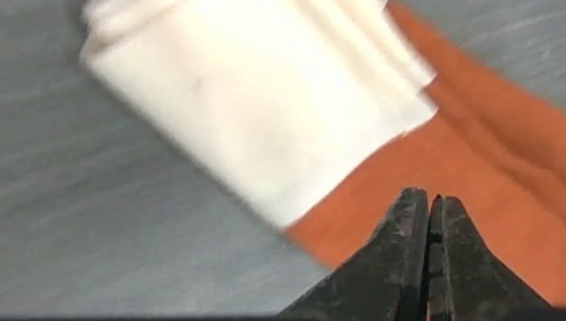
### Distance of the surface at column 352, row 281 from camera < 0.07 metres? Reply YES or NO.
NO.

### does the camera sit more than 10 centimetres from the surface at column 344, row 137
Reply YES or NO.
YES.

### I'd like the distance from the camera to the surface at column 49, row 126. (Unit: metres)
0.215 metres from the camera.

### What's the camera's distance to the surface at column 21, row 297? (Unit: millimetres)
The depth is 219 millimetres.

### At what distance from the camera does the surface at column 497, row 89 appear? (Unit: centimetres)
24.2 centimetres or so.

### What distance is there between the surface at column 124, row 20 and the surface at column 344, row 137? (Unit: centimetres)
Best guess: 7.3 centimetres.

